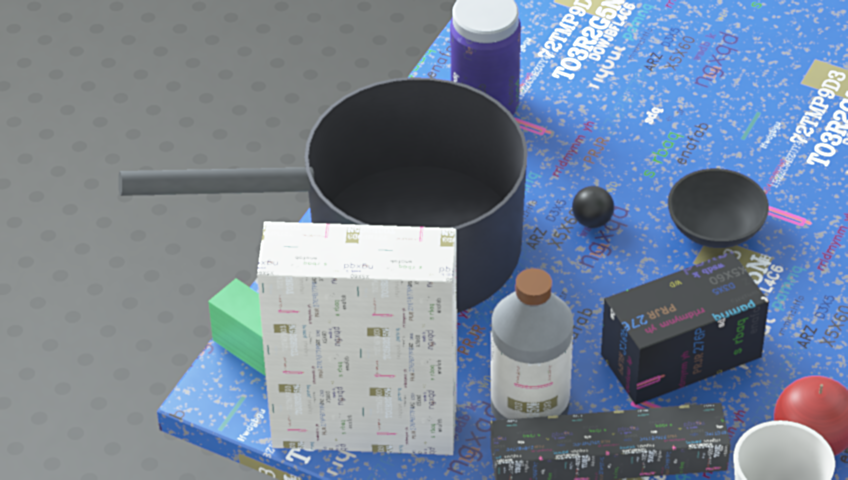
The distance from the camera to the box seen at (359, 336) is 2.09 m.
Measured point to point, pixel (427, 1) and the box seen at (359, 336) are 1.48 m apart.
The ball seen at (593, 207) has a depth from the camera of 2.36 m.
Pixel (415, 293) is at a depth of 2.05 m.
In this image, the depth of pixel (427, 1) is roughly 3.51 m.
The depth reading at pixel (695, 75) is 2.52 m.
